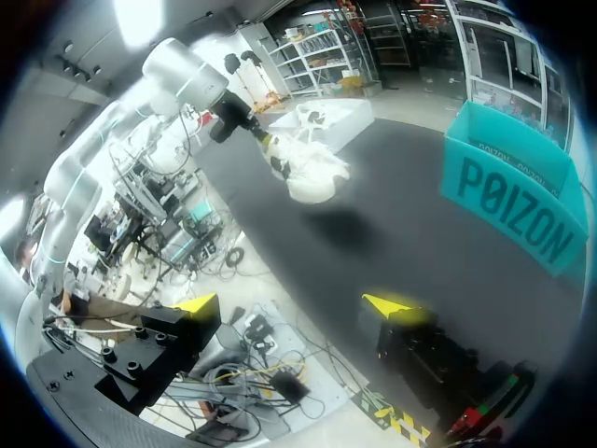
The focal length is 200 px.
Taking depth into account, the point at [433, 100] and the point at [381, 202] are 314.8 centimeters apart.
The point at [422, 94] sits 219.6 centimeters from the camera.
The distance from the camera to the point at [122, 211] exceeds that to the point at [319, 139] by 109.0 centimeters.
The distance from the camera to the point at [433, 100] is 198.9 centimeters.
